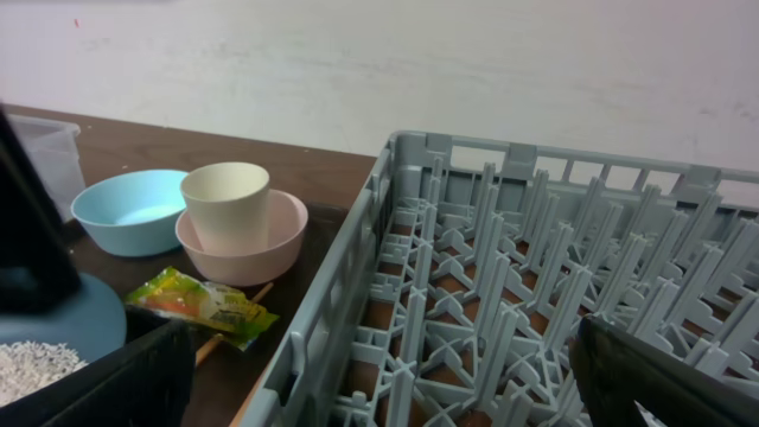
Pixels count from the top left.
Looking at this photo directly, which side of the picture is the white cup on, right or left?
left

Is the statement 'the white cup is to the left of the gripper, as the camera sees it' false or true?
true

